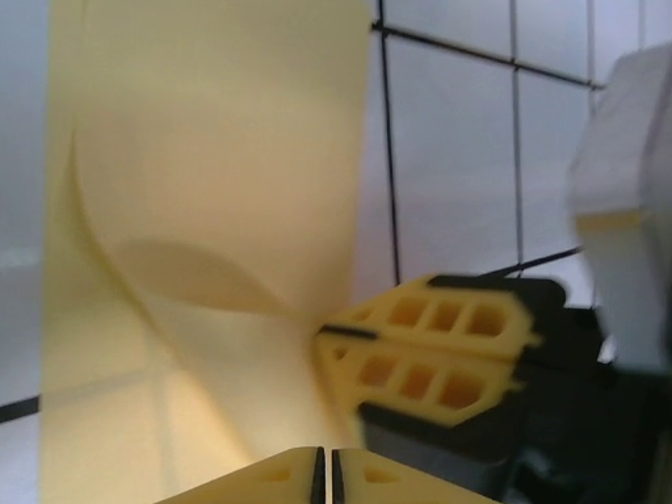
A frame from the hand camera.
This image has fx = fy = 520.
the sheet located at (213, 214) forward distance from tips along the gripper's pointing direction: 3 in
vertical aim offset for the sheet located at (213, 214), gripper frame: up: 1 in
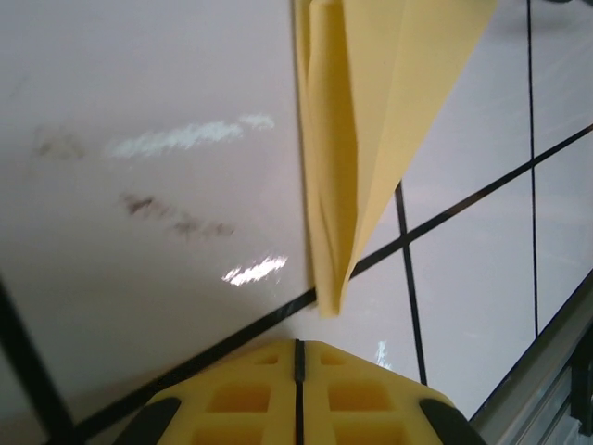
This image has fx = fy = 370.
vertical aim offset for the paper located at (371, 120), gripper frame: up: 2 in
